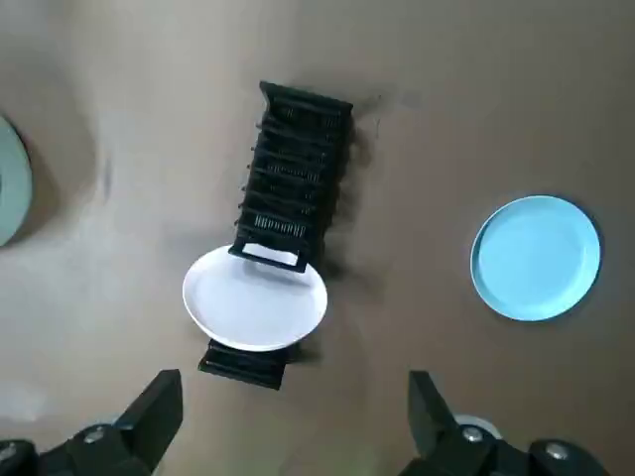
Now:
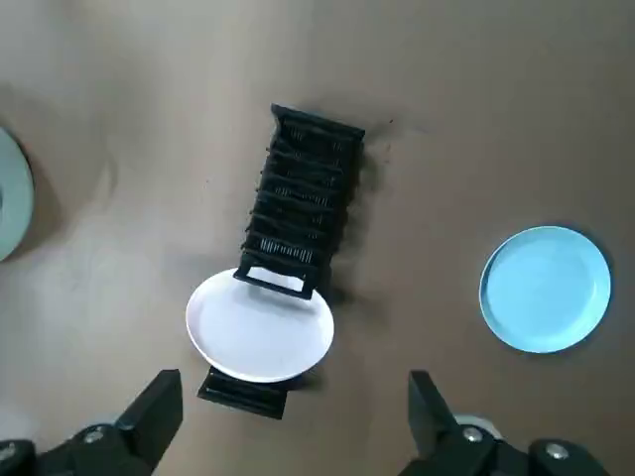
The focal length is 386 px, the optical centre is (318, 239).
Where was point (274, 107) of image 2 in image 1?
[263, 84]
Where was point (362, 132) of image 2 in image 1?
[350, 106]
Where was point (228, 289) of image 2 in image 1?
[224, 264]
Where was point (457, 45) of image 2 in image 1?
[444, 17]
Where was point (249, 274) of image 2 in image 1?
[244, 250]
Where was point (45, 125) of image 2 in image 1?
[39, 110]
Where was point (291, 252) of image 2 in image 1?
[285, 227]
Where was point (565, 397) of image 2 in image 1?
[556, 363]
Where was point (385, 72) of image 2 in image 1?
[372, 47]
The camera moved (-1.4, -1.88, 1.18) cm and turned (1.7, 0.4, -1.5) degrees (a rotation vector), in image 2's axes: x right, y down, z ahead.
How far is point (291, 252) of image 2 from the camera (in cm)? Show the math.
Same point in image 1: (285, 227)
Lens distortion: small
Without the rotation = (285, 227) rotated by (-1.7, -0.4, 1.5) degrees = (282, 238)
Disparity in y = 238 − 252 = -14 px
Pixels from centre = 238 − 239 = -1 px
Depth = (focal length × move down − pixels from centre × move ahead) ÷ disparity = (386 × (-1.88) − (-1) × 1.18) ÷ (-14) = (-725.68 − (-1.18)) ÷ (-14) = -724.5 ÷ (-14) = 51.8 cm
